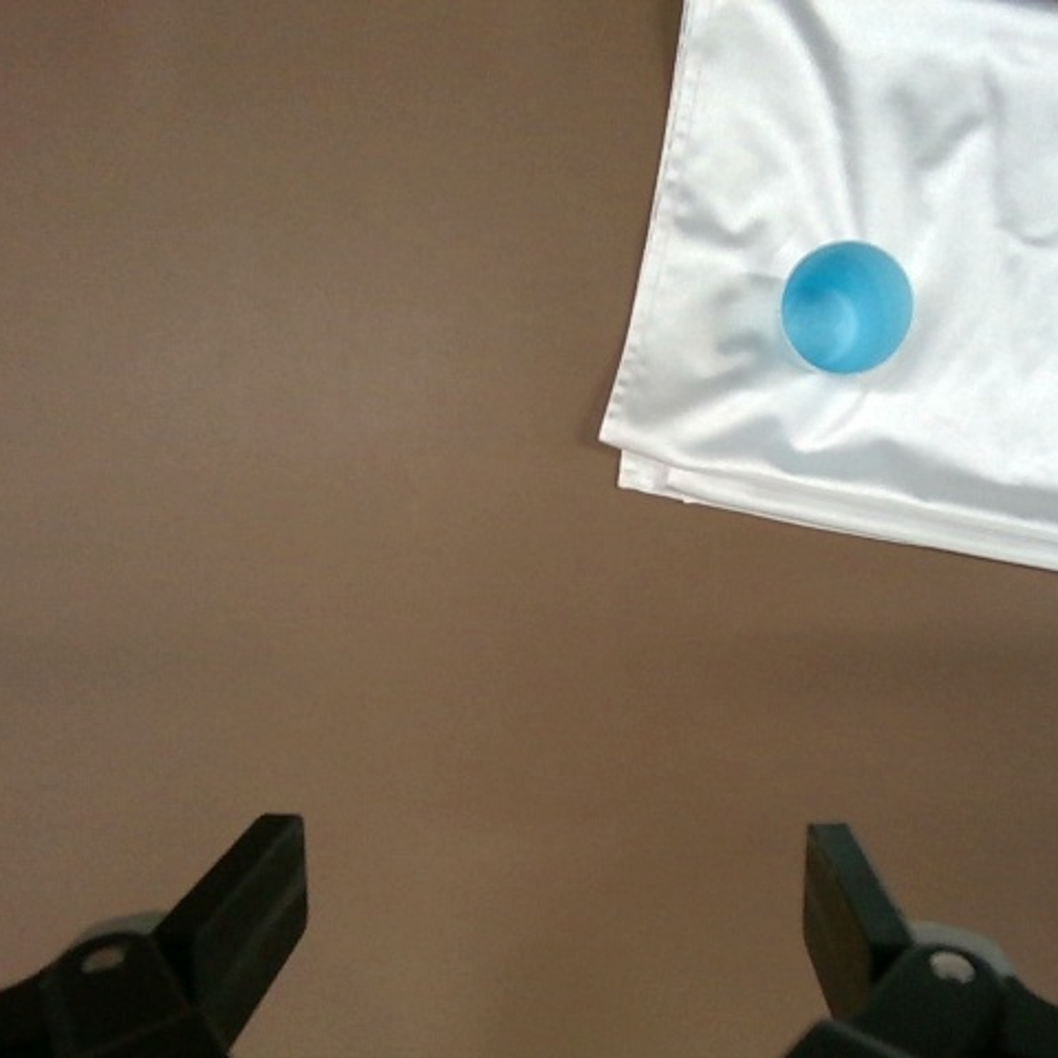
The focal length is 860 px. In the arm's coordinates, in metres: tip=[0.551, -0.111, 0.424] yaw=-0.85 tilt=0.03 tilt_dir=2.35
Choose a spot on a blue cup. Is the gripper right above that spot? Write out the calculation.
Blue cup: pixel (847, 303)
Going straight down, the gripper lands at: (613, 573)
Gap right in the picture ~ 0.139 m
Gap up in the picture ~ 0.164 m
Picture right, in the arm's axes = (cos(yaw), sin(yaw)) = (cos(-0.85), sin(-0.85)) = (0.660, -0.751)
Picture up, in the arm's axes = (-sin(yaw), cos(yaw)) = (0.751, 0.660)
Move = gap right * picture right + gap up * picture up = 0.139 * (0.660, -0.751) + 0.164 * (0.751, 0.660) = (0.215, 0.004) m
Goal = tip + move = (0.551, -0.111) + (0.215, 0.004) = (0.766, -0.107) m
Length of the move = sqrt(0.215**2 + 0.004**2) = 0.215 m
Lined up (within 0.02 m)? 0.215 >= 0.02, so no
